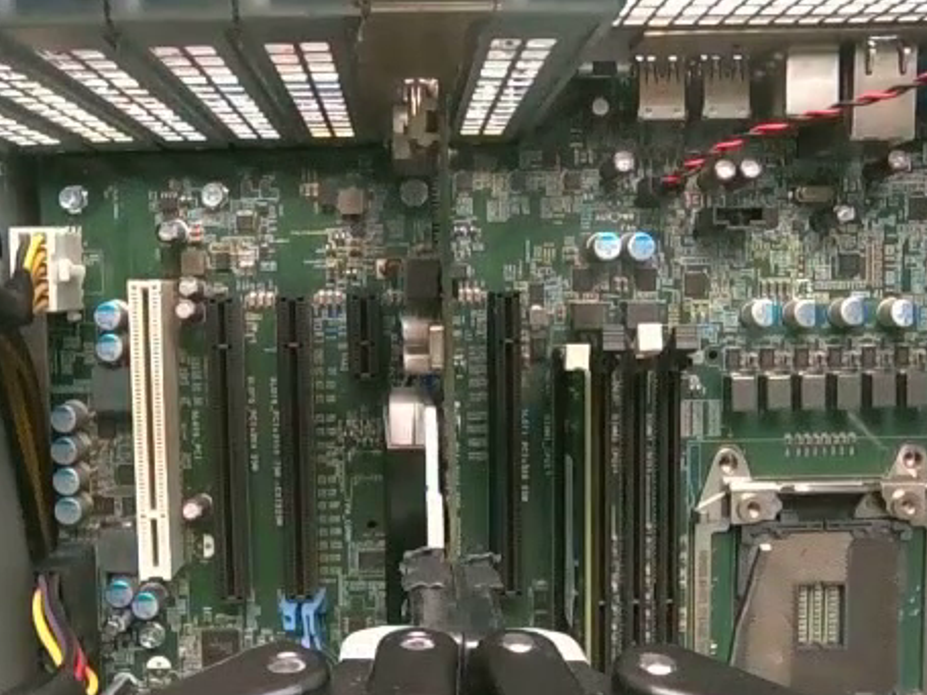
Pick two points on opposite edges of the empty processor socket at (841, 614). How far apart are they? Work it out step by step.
Physical size ~ 4.9 cm
Endpoints: (744, 607), (903, 619)
Size in pixels = sqrt((903 - 744)**2 + (619 - 607)**2) = 159 px
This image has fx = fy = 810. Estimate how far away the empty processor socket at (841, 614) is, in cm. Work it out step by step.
Depth = focal length * physical size / size in pixels = 810 * 4.9 / 159 = 25.0 cm
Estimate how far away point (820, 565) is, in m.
0.240
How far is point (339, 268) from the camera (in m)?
0.237
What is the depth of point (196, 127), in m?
0.206
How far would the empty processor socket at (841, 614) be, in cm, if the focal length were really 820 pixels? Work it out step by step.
Depth = focal length * physical size / size in pixels = 820 * 4.9 / 159 = 25.3 cm
